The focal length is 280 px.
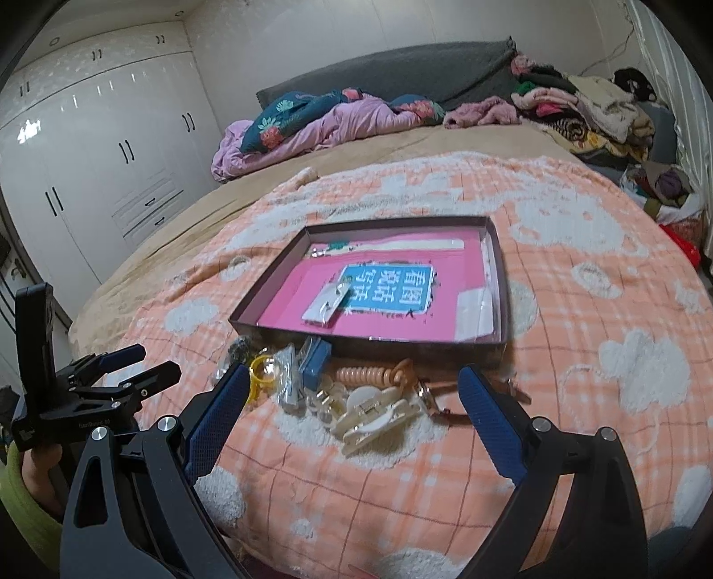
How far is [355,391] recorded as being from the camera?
211 mm

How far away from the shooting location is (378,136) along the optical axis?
131.9 cm

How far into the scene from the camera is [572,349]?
0.639 ft

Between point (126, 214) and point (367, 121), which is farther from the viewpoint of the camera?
point (126, 214)

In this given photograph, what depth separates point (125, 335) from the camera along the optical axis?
16.87 inches

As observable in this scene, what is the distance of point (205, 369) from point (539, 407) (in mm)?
376

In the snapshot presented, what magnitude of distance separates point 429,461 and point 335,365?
136 mm

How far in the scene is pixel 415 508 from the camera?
0.151m

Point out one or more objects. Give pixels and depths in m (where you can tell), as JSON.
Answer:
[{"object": "shallow dark box", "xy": [370, 346], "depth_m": 0.242}, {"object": "blue card", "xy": [392, 290], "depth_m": 0.329}, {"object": "clear bag", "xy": [261, 379]}, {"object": "coiled peach hair tie", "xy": [370, 377]}, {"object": "white earring card", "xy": [325, 307], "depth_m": 0.322}]

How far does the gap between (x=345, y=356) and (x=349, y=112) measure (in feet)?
4.882

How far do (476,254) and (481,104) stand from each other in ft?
4.569

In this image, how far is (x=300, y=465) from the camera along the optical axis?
0.652 feet

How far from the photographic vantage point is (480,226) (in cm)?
35.6

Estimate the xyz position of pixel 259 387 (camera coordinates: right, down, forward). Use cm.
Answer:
(-10.5, 10.4, 27.6)

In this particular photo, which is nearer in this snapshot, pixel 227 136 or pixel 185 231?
pixel 185 231

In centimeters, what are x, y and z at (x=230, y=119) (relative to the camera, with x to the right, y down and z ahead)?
(-131.9, -184.9, 225.9)

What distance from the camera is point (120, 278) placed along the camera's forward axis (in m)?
0.806
